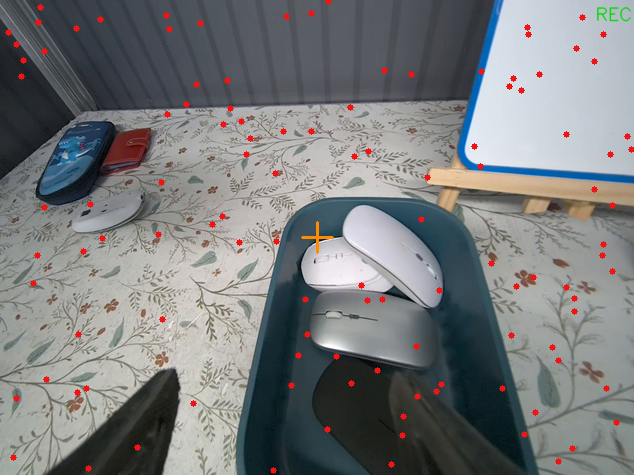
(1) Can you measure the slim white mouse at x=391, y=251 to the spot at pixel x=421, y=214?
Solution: 0.051 meters
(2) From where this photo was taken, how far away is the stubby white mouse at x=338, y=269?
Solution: 0.273 meters
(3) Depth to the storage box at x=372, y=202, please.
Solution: 0.278 meters
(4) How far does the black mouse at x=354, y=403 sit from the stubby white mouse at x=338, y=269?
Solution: 0.108 meters
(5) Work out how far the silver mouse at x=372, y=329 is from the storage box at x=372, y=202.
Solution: 0.115 meters
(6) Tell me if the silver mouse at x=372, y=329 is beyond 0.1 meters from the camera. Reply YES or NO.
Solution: YES
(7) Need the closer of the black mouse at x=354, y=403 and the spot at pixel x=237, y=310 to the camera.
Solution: The black mouse at x=354, y=403
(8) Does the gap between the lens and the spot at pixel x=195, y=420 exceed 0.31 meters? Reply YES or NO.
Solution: NO
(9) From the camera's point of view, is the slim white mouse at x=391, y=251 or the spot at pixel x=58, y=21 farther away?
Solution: The spot at pixel x=58, y=21
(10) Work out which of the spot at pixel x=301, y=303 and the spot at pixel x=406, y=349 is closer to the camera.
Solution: The spot at pixel x=406, y=349
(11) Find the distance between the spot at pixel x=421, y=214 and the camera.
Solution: 0.270 meters
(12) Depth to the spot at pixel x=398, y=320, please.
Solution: 0.244 meters
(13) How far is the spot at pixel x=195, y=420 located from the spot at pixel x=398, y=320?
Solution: 0.199 meters
